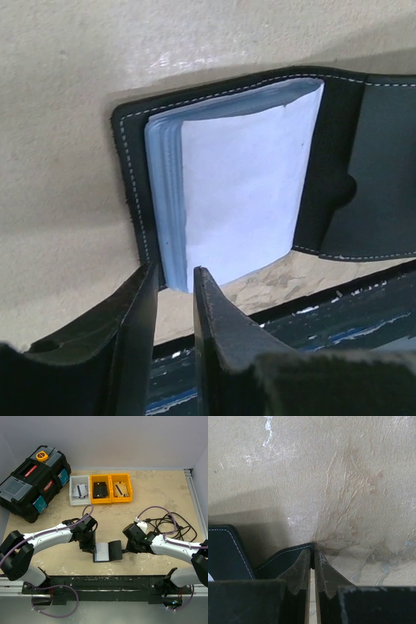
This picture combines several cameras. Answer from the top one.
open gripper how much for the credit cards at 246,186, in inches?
Just about 2.7 in.
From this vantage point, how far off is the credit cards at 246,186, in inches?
6.0 in, roughly.
